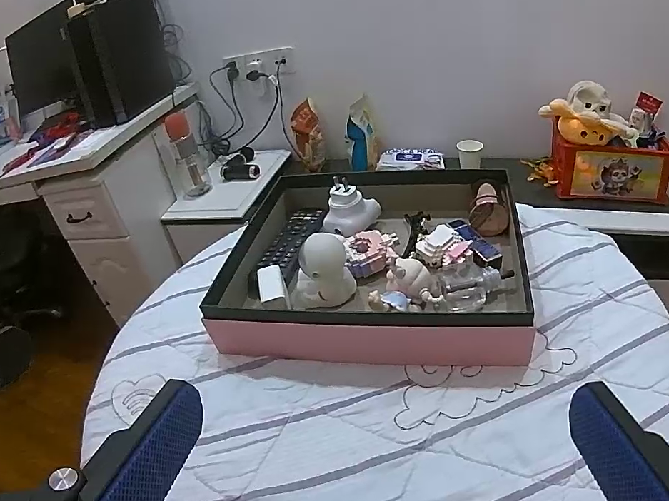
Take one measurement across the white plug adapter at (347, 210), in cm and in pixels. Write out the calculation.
Actual span ≈ 5.9 cm
Endpoints: (328, 206), (378, 217)
Apparent span = √((378 - 328)² + (217 - 206)²) = 51 px
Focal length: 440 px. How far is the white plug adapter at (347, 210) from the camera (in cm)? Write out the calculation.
Distance = focal length × actual span / apparent span = 440 × 5.9 / 51 = 50.9 cm
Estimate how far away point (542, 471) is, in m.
0.267
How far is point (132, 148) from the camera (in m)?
1.052
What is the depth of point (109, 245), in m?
1.091
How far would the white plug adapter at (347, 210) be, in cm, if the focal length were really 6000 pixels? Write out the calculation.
Distance = focal length × actual span / apparent span = 6000 × 5.9 / 51 = 694.1 cm
